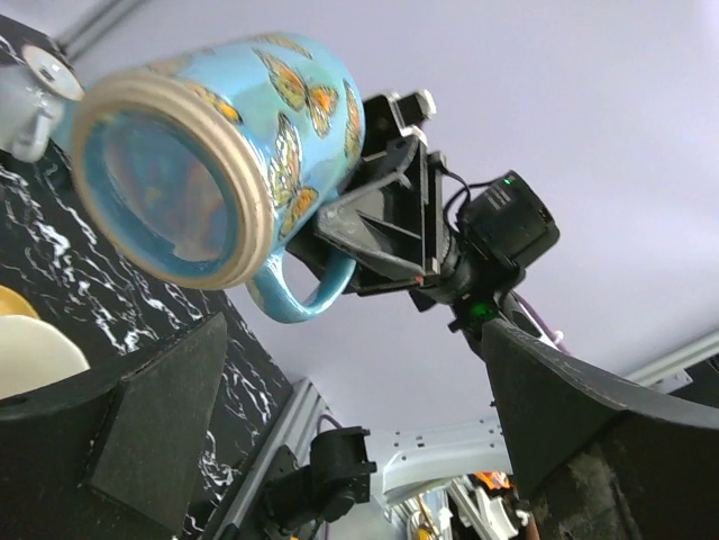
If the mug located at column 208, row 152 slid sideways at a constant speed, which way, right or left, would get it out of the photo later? right
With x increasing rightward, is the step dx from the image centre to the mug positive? no
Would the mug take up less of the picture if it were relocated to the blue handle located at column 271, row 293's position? yes
